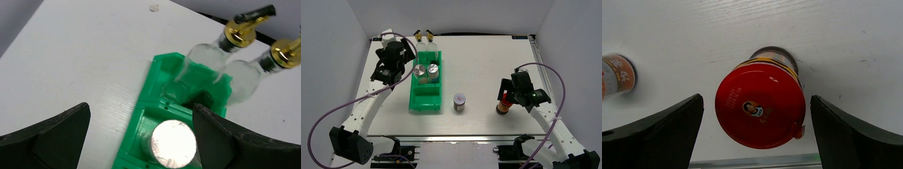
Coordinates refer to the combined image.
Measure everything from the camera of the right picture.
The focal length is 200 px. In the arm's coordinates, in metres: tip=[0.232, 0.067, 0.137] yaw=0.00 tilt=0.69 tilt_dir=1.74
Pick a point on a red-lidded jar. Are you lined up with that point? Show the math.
Red-lidded jar: pixel (759, 105)
Spot straight below the gripper: (756, 99)
Gap right in the image ≈ 0.004 m
Gap up in the image ≈ -0.001 m
Image right, in the arm's axes = (cos(yaw), sin(yaw)) = (cos(0.00), sin(0.00)) = (1.000, 0.000)
Image up, in the arm's axes = (-sin(yaw), cos(yaw)) = (0.000, 1.000)
Move = gap right × image right + gap up × image up = 0.004 × (1.000, 0.000) + (-0.001) × (0.000, 1.000) = (0.004, -0.001) m
Goal = tip + move = (0.232, 0.067) + (0.004, -0.001) = (0.236, 0.066) m
Distance to move = √(0.004² + (-0.001)²) = 0.004 m
Lined up (within 0.02 m)? 0.004 < 0.02, so yes
